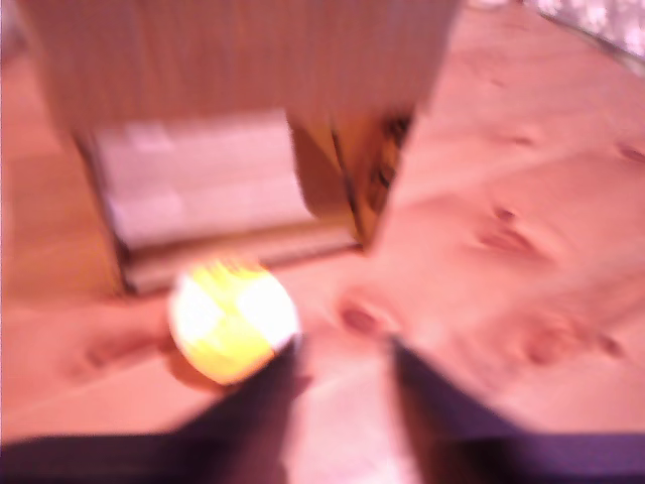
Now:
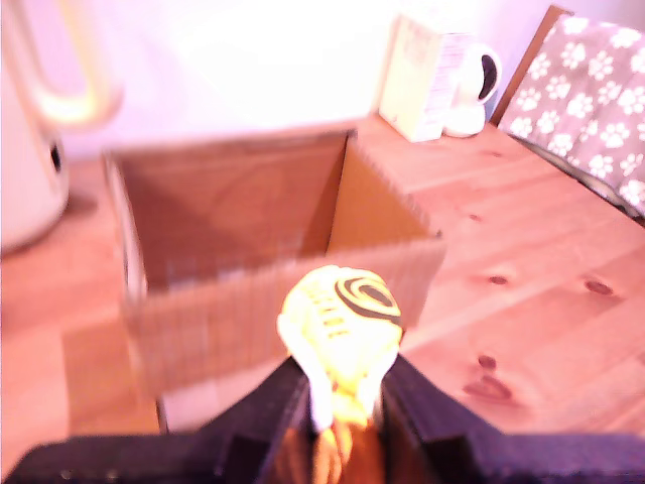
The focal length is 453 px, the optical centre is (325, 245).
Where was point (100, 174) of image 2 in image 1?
hidden
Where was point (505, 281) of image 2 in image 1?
[529, 142]
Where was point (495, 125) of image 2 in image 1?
[520, 3]
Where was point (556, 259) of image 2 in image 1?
[588, 126]
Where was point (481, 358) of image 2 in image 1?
[499, 212]
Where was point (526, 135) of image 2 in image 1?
[555, 12]
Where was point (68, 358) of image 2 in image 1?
[10, 182]
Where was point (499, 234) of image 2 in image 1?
[523, 99]
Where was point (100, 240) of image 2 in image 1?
hidden
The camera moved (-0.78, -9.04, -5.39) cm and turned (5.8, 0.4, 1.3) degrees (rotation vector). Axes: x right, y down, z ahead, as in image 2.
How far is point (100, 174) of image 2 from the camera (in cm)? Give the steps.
Match in image 1: hidden, so can't triangulate
Estimated depth ≈ 50.7 cm
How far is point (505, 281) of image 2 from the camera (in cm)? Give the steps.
Match in image 1: (529, 142)
Lens distortion: small
With the camera's turn undone = (529, 142) rotated by (-5.8, -0.4, -1.3) degrees = (520, 185)
Shift in y = 185 - 281 = -96 px
Pixels from centre = 185 - 245 = -60 px
Depth = (focal length * move down - pixels from centre * move ahead) / shift = (453 * (-9.04) - (-60) * (-5.39)) / (-96) = (-4095.12 - 323.4) / (-96) = -4418.52 / (-96) = 46.0 cm
